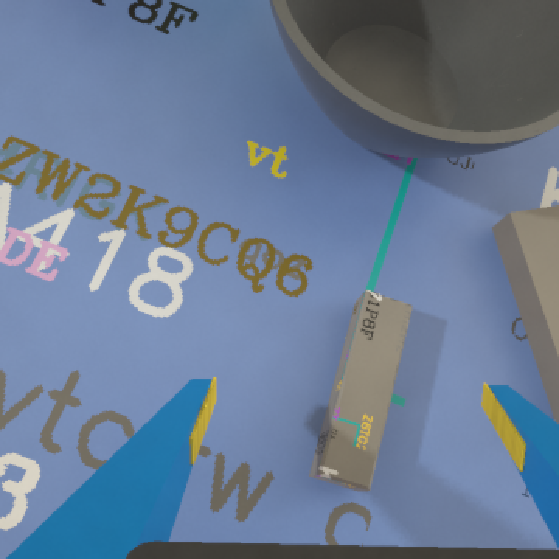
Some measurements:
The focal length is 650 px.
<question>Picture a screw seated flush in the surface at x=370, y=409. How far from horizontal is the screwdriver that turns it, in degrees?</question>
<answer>90</answer>
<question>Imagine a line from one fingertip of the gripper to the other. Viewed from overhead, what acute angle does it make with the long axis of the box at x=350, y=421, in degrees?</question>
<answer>75</answer>
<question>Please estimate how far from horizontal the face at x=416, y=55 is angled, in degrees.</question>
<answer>0</answer>
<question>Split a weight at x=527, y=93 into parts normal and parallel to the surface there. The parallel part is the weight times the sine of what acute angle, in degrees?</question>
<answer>64</answer>
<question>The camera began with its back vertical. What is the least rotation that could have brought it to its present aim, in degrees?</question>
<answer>70</answer>
